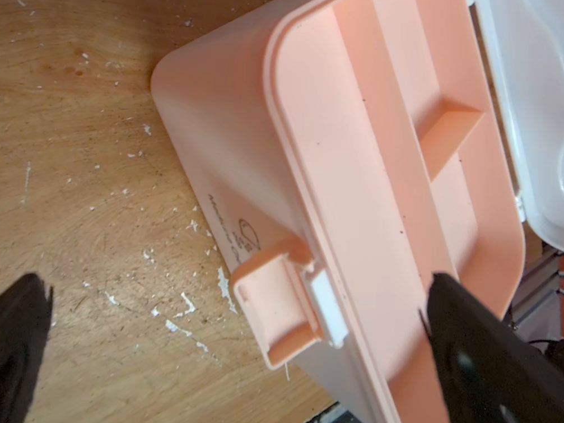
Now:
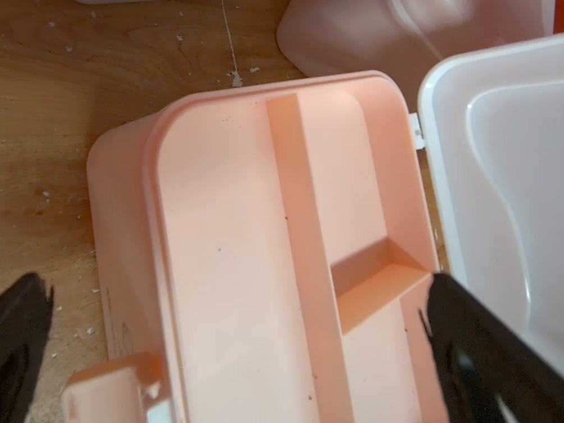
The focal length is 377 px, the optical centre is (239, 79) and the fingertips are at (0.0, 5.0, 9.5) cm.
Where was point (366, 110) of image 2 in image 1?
out of view
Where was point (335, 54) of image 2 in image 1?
out of view
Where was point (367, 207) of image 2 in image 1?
[423, 69]
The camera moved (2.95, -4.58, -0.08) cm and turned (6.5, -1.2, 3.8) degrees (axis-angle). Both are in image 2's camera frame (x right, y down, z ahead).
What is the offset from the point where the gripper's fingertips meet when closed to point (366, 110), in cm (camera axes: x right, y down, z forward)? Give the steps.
Match in image 1: out of view, so can't triangulate
Depth by eye: about 22.3 cm
Right of the camera = (x - centre x) * depth / focal length = (366 - 239) * 22.3 / 377 = 7.5 cm
Down from the camera = (y - centre y) * depth / focal length = (110 - 79) * 22.3 / 377 = 1.8 cm
From the fingertips = (right, down, depth) - fingertips = (7.5, 1.8, 22.3) - (0.0, 5.0, 9.5) = (7.5, -3.2, 12.8) cm
Between the fingers? no
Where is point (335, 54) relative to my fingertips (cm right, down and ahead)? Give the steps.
Match in image 1: out of view, so can't triangulate
Depth by eye: about 29.7 cm
Right of the camera: about 7.5 cm
Down from the camera: about -1.8 cm
From the fingertips = (right, down, depth) - fingertips = (7.5, -1.8, 29.7) - (0.0, 5.0, 9.5) = (7.5, -6.8, 20.2) cm
Between the fingers? no
